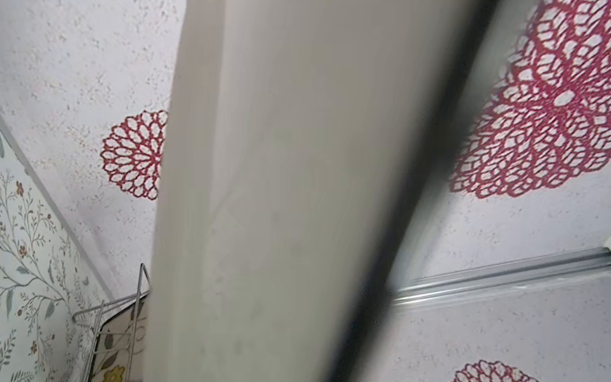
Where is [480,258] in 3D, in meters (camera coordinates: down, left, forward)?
(0.120, -0.321, 1.000)

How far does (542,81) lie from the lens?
694 millimetres

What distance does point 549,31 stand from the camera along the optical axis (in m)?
0.640

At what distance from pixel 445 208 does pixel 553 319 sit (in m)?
0.317

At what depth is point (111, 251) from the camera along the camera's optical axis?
731 millimetres

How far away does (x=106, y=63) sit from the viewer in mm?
490

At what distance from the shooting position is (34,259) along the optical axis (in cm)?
47.7

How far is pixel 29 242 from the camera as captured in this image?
18.66 inches

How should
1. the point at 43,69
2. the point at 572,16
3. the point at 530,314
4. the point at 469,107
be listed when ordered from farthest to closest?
the point at 530,314
the point at 572,16
the point at 43,69
the point at 469,107

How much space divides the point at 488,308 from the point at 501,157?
1.137 ft

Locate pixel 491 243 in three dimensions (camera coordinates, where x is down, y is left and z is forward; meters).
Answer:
(0.088, -0.329, 0.967)

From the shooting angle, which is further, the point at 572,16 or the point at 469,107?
the point at 572,16

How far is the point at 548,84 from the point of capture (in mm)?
702

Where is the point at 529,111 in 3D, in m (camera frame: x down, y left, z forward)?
(-0.110, -0.301, 0.731)

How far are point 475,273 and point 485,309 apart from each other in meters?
0.065

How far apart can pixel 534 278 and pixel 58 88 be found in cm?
95.7

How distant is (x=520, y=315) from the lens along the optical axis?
0.999 metres

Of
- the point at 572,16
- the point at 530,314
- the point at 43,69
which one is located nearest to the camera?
the point at 43,69

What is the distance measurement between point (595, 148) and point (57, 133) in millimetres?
820

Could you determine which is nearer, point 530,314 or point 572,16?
point 572,16

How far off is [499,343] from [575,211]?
26.0 centimetres

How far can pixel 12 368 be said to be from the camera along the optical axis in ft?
1.316

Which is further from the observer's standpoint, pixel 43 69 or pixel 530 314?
pixel 530 314
